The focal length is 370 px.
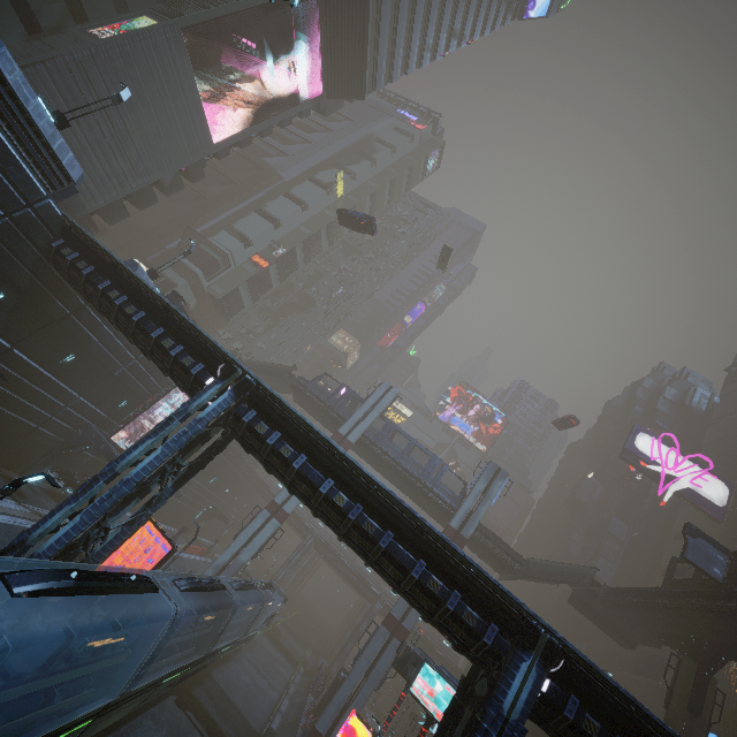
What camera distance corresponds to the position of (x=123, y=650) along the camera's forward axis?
1159 centimetres

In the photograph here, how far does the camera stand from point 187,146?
3186cm

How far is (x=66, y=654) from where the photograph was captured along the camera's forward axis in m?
9.77

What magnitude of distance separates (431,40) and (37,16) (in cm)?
3885

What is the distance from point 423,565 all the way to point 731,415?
255ft

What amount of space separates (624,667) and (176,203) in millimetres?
94738

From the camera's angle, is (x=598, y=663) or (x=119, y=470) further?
(x=598, y=663)

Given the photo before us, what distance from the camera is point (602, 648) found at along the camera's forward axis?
53.5 meters

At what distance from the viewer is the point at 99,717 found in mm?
11648

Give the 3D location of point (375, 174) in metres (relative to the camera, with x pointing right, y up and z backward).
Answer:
(1.44, 37.35, -70.94)

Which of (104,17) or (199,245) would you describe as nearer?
(104,17)

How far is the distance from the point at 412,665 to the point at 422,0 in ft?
194

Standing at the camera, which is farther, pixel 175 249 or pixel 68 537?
pixel 175 249

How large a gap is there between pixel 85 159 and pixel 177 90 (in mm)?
8881

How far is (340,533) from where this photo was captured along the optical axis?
1286 cm

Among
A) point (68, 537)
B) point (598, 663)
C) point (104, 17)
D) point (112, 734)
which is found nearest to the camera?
point (68, 537)

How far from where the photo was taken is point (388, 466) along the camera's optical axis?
3859cm

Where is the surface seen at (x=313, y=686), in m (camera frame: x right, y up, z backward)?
(-5.62, -32.70, -37.84)

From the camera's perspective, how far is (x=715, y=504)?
49.2 m

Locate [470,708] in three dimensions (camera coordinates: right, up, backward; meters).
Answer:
(3.40, -11.34, -12.28)

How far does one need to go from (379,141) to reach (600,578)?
8725cm

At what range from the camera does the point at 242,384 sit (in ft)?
48.7

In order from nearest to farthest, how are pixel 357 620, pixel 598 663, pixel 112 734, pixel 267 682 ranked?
pixel 112 734 → pixel 267 682 → pixel 598 663 → pixel 357 620
